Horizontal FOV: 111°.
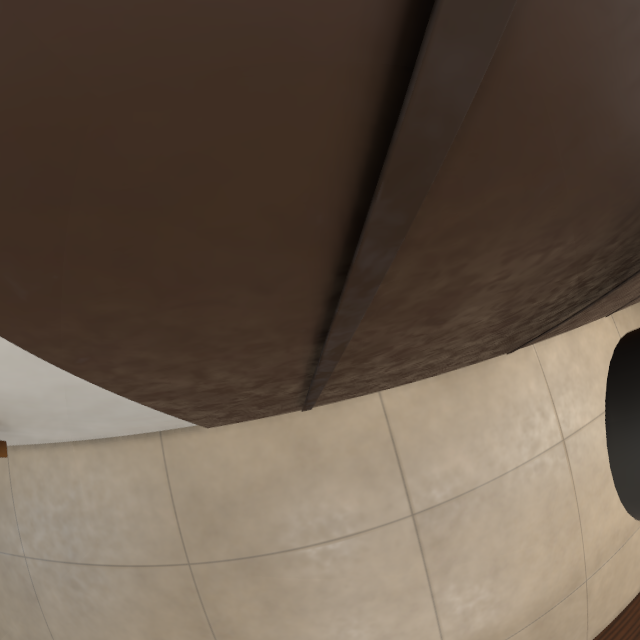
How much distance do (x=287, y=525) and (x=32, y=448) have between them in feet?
3.954

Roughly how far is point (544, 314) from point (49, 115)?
680mm

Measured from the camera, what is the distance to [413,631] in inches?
35.21

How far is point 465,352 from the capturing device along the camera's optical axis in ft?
2.084

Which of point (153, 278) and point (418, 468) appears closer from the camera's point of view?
point (153, 278)

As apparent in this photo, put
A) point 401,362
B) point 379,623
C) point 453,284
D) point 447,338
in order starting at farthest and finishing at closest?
1. point 379,623
2. point 401,362
3. point 447,338
4. point 453,284

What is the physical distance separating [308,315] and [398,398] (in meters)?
1.147

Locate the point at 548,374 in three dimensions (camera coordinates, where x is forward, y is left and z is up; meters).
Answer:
(1.408, -1.183, -0.282)

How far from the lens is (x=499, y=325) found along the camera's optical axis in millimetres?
482

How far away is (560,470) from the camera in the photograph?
3.975ft

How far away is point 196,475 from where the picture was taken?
3.614 ft

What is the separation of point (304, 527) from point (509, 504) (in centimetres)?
90.9

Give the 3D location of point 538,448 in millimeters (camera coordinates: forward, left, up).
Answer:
(1252, -1045, -614)

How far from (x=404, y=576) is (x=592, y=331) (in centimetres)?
173.7

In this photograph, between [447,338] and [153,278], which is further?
[447,338]

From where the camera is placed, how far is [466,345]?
22.07 inches

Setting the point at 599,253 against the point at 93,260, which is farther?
the point at 599,253

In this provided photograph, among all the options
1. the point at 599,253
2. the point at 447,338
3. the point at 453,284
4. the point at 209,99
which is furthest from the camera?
the point at 447,338

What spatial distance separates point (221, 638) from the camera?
827mm

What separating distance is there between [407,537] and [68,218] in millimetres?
1399

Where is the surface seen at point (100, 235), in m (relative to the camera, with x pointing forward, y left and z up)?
(0.114, 0.092, 0.036)

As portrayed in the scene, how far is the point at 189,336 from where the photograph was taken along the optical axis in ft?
0.760

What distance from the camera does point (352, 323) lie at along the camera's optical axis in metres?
0.246
